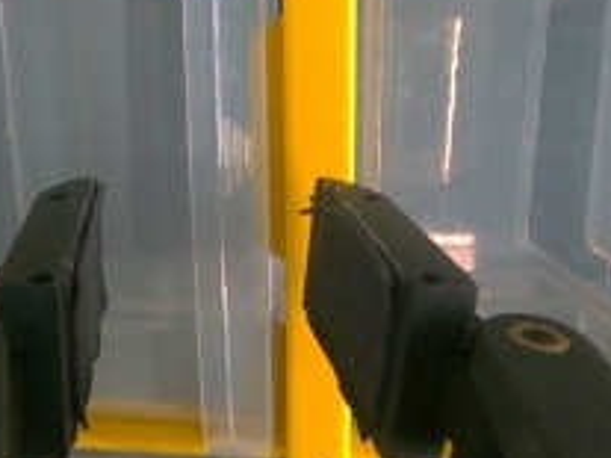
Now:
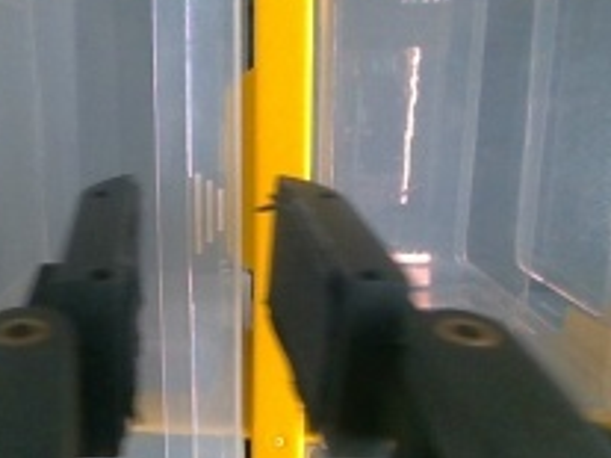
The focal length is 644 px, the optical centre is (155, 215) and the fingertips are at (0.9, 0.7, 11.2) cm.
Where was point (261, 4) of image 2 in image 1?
out of view
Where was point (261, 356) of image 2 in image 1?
[297, 356]
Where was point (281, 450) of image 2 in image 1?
out of view
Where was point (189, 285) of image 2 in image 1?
[222, 284]
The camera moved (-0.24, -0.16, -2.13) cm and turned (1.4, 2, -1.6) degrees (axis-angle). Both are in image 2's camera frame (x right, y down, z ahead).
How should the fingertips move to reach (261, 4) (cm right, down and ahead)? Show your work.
Same point in image 1: out of view, so can't triangulate
Estimated depth ≈ 12.9 cm
Right of the camera = (x - centre x) * depth / focal length = (261 - 155) * 12.9 / 644 = 2.1 cm
Down from the camera = (y - centre y) * depth / focal length = (4 - 215) * 12.9 / 644 = -4.2 cm
Offset = (right, down, depth) - fingertips = (2.1, -4.2, 12.9) - (0.9, 0.7, 11.2) = (1.2, -4.9, 1.7) cm
Between the fingers? no
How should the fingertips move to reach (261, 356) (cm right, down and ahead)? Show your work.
Same point in image 1: (297, 356)
Lens distortion: small
Without the rotation = (297, 356) rotated by (-1.4, -2, 1.6) degrees = (270, 375)
Disparity in y = 375 - 356 = 19 px
Pixels from centre = 375 - 215 = 160 px
Depth = (focal length * move down - pixels from centre * move ahead) / disparity = (644 * (-0.16) - 160 * (-2.13)) / 19 = (-103.04 - (-340.8)) / 19 = 237.76 / 19 = 12.5 cm
Right of the camera = (x - centre x) * depth / focal length = (261 - 155) * 12.5 / 644 = 2.1 cm
Down from the camera = (y - centre y) * depth / focal length = (356 - 215) * 12.5 / 644 = 2.7 cm
Offset = (right, down, depth) - fingertips = (2.1, 2.7, 12.5) - (0.9, 0.7, 11.2) = (1.2, 2.0, 1.3) cm
Between the fingers? no
